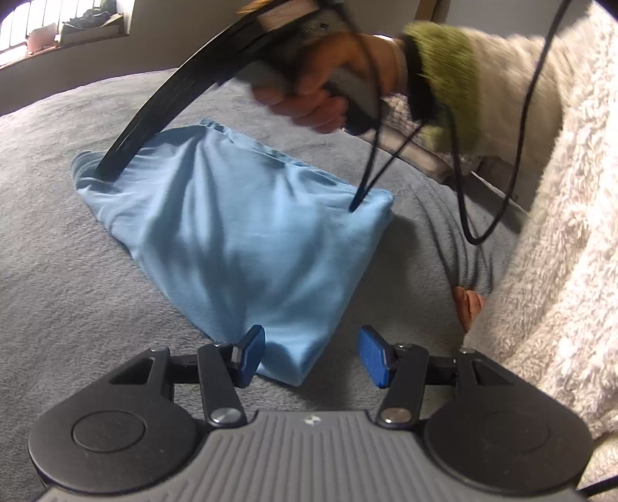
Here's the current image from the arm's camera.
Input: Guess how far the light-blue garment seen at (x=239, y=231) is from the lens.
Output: 218 millimeters
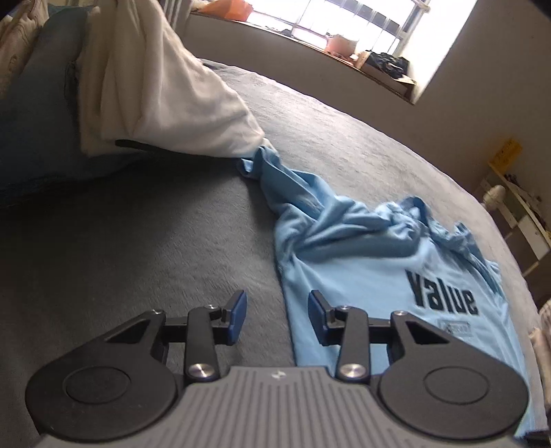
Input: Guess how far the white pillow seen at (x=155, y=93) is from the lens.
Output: 164 millimeters
